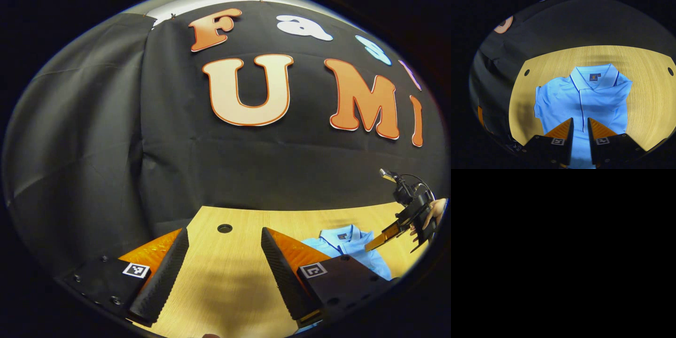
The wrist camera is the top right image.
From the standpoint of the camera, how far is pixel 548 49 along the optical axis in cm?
40.4

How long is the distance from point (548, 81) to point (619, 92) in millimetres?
271

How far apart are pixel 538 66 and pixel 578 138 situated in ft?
1.484

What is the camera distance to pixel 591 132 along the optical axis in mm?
82

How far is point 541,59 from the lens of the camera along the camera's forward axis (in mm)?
458

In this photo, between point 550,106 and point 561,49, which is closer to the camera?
point 550,106

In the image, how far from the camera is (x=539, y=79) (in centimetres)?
37.3

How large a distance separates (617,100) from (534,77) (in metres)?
0.410

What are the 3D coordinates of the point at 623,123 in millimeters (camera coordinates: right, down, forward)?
(165, 132, 136)

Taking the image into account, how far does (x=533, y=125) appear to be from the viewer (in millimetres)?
281

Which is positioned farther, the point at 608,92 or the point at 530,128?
the point at 530,128

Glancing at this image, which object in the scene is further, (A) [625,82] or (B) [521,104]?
(B) [521,104]

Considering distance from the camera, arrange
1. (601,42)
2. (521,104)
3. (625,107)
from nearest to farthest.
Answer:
(625,107), (601,42), (521,104)

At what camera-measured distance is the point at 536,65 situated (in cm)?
44.7

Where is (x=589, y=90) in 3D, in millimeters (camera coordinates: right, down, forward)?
(79, 20, 220)

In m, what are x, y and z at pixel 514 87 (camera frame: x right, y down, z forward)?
(-0.371, 0.025, 0.473)

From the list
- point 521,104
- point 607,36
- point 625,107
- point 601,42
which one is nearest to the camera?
point 625,107

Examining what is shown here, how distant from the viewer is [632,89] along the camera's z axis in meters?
0.166

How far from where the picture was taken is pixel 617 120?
0.495 feet

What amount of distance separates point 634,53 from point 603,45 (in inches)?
6.73

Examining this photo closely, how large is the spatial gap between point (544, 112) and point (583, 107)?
0.156m

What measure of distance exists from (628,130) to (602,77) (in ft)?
0.730

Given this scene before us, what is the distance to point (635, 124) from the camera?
113 millimetres
